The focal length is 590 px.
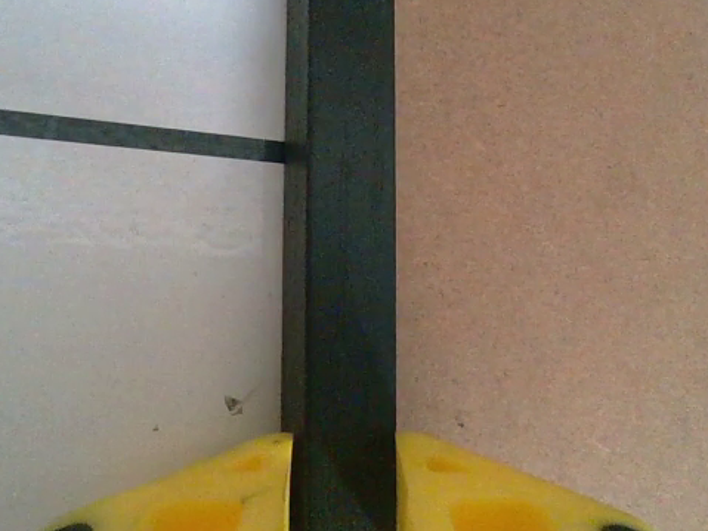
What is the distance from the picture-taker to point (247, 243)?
0.327 ft

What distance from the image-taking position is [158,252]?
9.4 centimetres

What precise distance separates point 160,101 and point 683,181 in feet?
0.39

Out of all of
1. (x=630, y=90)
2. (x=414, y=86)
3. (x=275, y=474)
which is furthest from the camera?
(x=630, y=90)

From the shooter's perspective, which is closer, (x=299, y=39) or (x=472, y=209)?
(x=299, y=39)

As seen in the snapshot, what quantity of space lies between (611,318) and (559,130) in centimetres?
4.2

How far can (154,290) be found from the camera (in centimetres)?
9.4

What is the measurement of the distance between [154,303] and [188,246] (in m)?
0.01

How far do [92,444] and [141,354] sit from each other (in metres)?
0.01

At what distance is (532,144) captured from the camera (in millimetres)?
122

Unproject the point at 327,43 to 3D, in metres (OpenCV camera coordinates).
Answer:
(-0.004, -0.035, 0.091)

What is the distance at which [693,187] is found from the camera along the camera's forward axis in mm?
139

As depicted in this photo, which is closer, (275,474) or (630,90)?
(275,474)

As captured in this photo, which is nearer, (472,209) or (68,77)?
(68,77)

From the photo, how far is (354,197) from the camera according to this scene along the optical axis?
0.09 m

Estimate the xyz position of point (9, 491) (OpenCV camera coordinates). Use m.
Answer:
(-0.051, 0.033, 0.085)

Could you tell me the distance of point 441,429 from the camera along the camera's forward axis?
11.0 cm

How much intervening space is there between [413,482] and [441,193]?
0.187 feet

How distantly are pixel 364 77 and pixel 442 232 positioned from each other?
0.03 m

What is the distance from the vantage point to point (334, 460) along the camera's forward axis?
0.284ft

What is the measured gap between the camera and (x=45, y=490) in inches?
3.40

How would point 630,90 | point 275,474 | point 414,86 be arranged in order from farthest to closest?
point 630,90, point 414,86, point 275,474

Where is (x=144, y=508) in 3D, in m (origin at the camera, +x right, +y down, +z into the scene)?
(-0.025, 0.028, 0.068)
